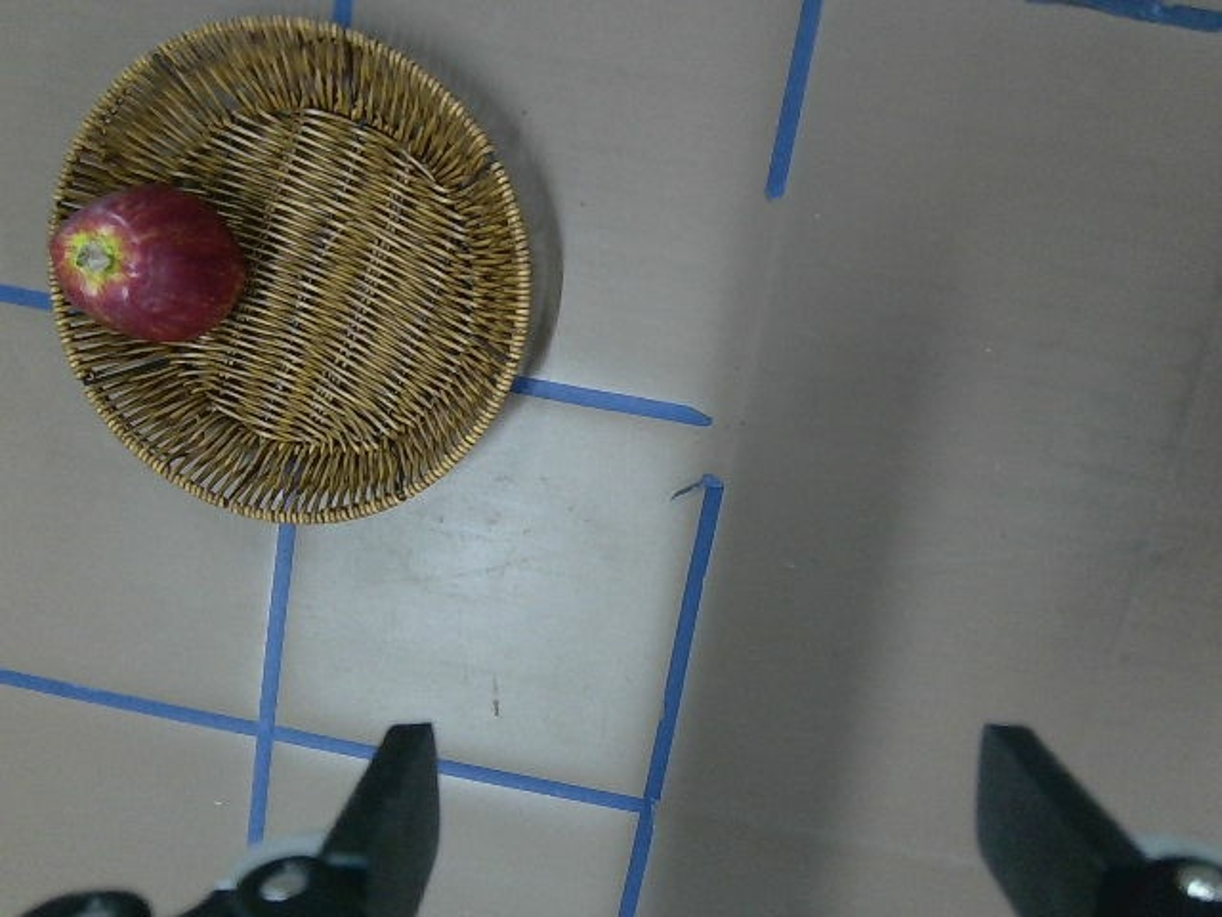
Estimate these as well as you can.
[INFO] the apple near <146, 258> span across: 8 cm
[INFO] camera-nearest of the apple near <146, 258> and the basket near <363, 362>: The apple
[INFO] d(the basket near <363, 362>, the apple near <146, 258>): 12 cm
